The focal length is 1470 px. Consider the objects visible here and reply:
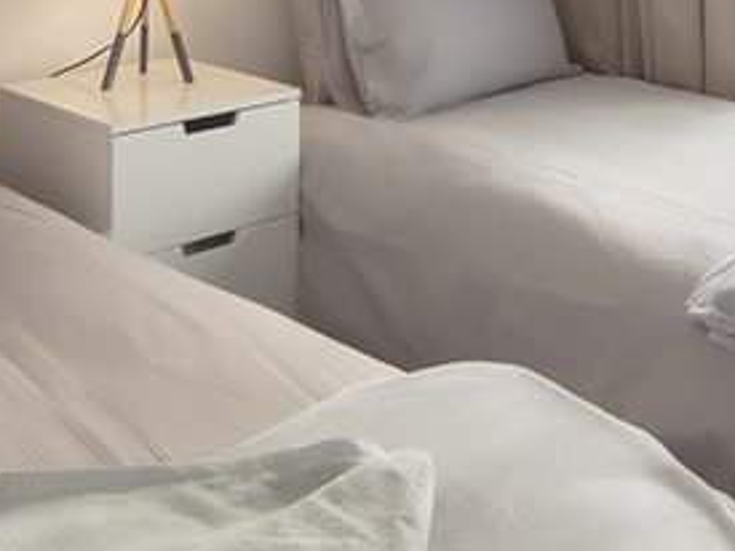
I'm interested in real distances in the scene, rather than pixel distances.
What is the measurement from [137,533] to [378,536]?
0.20 metres

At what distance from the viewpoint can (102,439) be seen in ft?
5.26

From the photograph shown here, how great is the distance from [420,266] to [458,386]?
3.36 ft

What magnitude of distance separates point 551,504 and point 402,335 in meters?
1.32

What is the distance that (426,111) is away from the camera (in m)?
2.99

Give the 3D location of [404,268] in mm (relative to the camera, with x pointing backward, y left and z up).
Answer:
(-2597, -67, 11)

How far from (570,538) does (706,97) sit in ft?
6.66

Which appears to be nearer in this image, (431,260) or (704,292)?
(704,292)

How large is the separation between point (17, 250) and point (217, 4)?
3.80 ft

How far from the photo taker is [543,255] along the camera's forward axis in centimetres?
232

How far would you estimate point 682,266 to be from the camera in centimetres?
210

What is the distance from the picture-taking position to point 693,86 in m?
3.18

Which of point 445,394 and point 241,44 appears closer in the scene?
point 445,394

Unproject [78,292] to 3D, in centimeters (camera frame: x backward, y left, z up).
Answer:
(-204, 39, -2)

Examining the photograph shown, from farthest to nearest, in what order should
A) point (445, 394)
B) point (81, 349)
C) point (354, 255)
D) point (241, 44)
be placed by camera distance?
point (241, 44) → point (354, 255) → point (81, 349) → point (445, 394)

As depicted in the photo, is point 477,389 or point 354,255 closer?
point 477,389

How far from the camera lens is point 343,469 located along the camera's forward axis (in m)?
1.24

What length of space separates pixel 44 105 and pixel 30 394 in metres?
1.12

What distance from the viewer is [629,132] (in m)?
2.78

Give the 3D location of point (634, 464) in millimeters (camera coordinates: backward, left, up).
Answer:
(-1398, -257, -181)

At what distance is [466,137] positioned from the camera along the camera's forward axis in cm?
277

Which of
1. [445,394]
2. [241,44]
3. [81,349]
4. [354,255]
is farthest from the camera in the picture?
[241,44]

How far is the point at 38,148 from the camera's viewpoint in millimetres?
2780
